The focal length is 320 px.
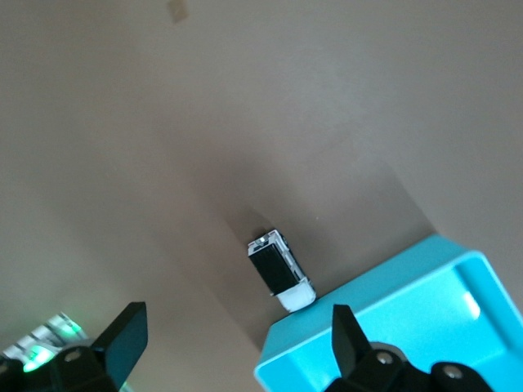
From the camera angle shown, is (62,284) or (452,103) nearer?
(452,103)

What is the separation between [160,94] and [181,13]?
11.4 centimetres

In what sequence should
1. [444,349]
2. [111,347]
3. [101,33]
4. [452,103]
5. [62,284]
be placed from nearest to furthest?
[111,347]
[452,103]
[101,33]
[444,349]
[62,284]

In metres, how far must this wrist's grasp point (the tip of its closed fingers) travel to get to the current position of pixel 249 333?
0.40

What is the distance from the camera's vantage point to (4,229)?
0.53 metres

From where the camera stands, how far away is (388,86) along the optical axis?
0.42 meters

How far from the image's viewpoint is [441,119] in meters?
0.42

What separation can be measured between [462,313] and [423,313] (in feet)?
0.19

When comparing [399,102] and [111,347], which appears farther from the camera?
[399,102]

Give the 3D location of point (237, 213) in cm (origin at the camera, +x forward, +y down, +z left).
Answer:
(48.2, 2.5, 4.0)

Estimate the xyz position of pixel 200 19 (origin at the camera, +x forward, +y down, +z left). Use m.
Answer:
(0.432, -0.244, 0.088)

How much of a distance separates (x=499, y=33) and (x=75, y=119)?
600 mm

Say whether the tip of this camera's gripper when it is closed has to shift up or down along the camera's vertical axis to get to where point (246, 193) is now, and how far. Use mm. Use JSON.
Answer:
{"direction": "up", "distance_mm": 65}

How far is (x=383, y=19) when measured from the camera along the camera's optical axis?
409 millimetres

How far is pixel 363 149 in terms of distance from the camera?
1.456ft

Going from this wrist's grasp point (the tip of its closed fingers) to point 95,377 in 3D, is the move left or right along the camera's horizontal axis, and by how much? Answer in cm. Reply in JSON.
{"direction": "left", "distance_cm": 4.0}

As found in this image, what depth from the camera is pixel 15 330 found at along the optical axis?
1.860ft

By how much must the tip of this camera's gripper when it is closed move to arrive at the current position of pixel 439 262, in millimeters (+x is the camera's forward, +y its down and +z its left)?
(209, 18, -219)

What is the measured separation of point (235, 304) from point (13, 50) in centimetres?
51.3

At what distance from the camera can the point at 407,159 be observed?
44.0 centimetres

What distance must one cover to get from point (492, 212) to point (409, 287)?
19.1cm

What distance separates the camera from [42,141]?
1.612 feet

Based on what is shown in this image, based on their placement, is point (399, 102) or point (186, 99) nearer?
point (399, 102)

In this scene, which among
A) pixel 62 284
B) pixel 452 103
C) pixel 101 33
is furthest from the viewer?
pixel 62 284

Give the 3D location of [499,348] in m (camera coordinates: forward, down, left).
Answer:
(0.479, 0.231, -0.360)

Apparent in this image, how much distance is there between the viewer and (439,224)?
0.45 m

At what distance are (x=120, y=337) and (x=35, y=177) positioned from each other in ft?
1.64
